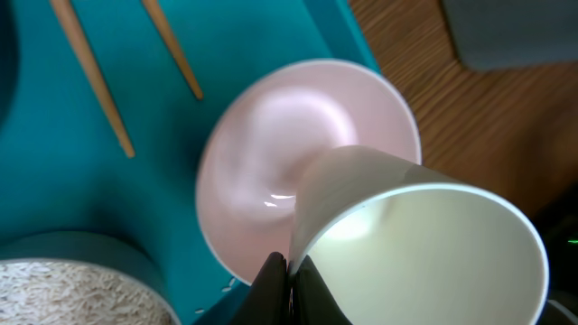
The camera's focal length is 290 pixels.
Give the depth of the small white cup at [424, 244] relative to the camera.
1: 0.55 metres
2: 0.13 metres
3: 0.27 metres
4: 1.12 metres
2
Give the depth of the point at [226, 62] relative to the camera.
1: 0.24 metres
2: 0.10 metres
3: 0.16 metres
3
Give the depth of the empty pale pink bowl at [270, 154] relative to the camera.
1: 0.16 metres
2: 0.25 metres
1
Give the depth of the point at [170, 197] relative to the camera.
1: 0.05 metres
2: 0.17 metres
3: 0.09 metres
2
